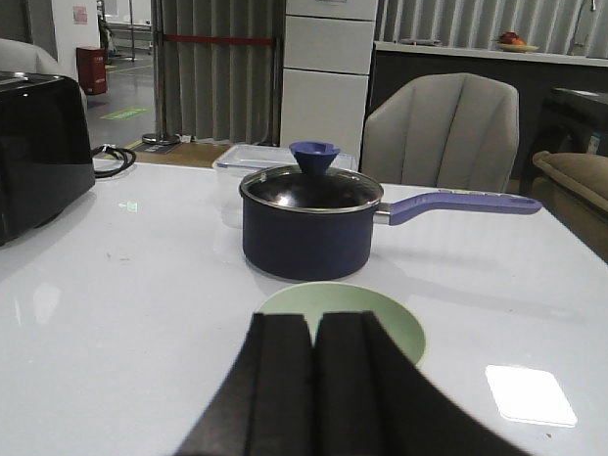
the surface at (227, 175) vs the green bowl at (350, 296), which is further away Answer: surface at (227, 175)
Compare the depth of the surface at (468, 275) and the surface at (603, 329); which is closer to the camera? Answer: surface at (603, 329)
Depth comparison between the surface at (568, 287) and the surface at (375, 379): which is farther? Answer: surface at (568, 287)
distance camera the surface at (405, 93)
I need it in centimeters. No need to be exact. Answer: 160
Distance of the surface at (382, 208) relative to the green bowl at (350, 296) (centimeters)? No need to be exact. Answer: 18
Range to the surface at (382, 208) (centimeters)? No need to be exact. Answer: 58
